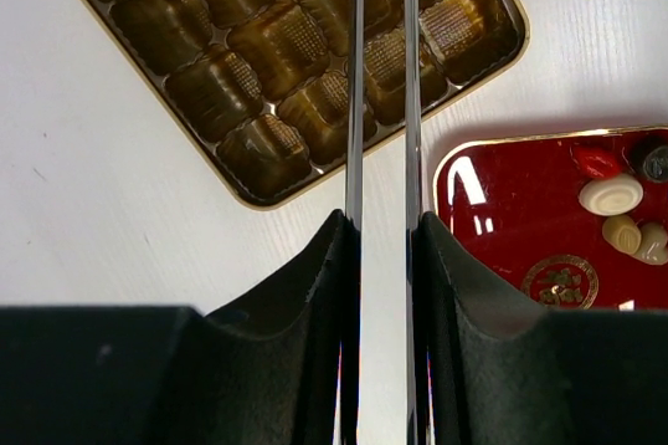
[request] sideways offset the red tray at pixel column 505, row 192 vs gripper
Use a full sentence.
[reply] Laterally, the red tray at pixel column 505, row 192 lies away from the gripper tips by 8 cm to the right.
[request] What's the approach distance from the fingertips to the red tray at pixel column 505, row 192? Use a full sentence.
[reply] Counting only the direction the gripper points, the red tray at pixel column 505, row 192 is ahead of the jaw tips by 11 cm.
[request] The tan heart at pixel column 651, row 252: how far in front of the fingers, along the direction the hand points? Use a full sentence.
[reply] The along-axis distance from the fingertips to the tan heart at pixel column 651, row 252 works out to 8 cm.
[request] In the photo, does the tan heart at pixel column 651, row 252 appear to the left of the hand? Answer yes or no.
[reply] No.
